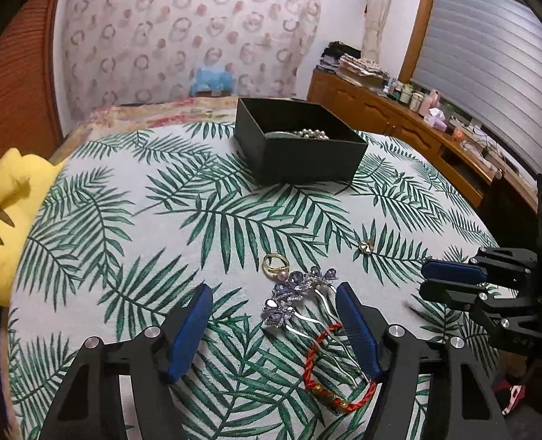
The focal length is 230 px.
Is the spot at pixel 197,252 more in the foreground than the small gold earring @ 367,248? Write 1 for yes and 0 for no.
Answer:
1
Is the black box @ 301,160 more in the foreground than the purple flower hair comb @ 294,299? Write 1 for yes and 0 for no.
Answer:
0
Is the spot at pixel 382,342 more in the foreground than the bench @ 129,237? Write 1 for yes and 0 for no.
Answer:
1
Is the spot at pixel 105,89 more in the foreground than the spot at pixel 241,151? Write 1 for yes and 0 for no.
Answer:
0
